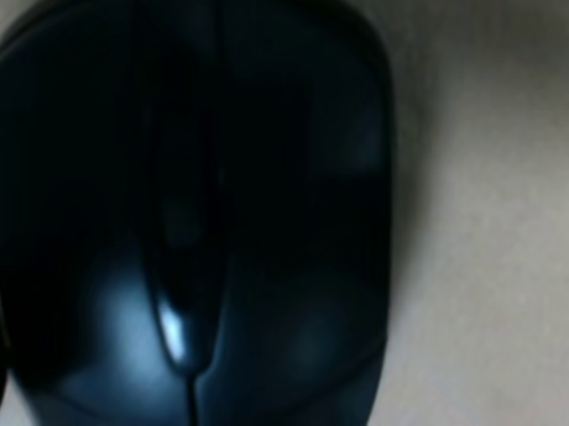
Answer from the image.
Distance from the fingertips to the mouse located at column 188, row 190: 32 millimeters.
